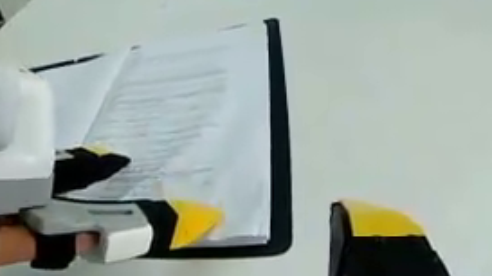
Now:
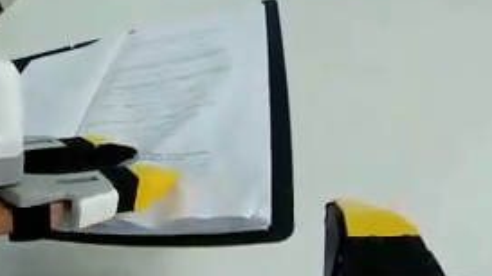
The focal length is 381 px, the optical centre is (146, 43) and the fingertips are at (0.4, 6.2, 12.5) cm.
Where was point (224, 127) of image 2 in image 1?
[227, 145]
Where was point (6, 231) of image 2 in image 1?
[28, 258]
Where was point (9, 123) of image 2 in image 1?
[41, 143]
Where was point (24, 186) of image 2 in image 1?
[49, 210]
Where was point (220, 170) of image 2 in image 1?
[223, 186]
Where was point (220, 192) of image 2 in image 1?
[224, 208]
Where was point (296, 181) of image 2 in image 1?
[294, 196]
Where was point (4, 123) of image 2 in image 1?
[36, 143]
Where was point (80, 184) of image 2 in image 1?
[111, 217]
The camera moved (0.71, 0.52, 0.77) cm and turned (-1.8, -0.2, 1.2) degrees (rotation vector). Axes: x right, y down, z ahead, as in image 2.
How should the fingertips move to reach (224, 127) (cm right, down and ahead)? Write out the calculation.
Match in image 1: (227, 145)
Lens distortion: small
Corrected for the turn = (227, 145) rotated by (1.8, 0.2, -1.2) degrees = (230, 131)
Disparity in x = 230 - 224 = 6 px, too small to triangulate
Depth ~ 29.4 cm
Right of the camera ~ 6.2 cm
Down from the camera ~ 6.6 cm
Offset = (right, down, depth) - fingertips = (6.2, 6.6, 29.4) - (0.4, 6.2, 12.5) = (5.8, 0.4, 16.9) cm
Is that point where the fingertips would close? no
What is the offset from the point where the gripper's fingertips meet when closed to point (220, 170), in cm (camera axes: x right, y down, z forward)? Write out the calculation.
Match in image 1: (223, 186)
Lens distortion: too large to triangulate
Depth ~ 25.7 cm
Right of the camera ~ 5.3 cm
Down from the camera ~ 9.0 cm
Offset = (right, down, depth) - fingertips = (5.3, 9.0, 25.7) - (0.4, 6.2, 12.5) = (4.9, 2.8, 13.2) cm
Is that point where the fingertips would close? no
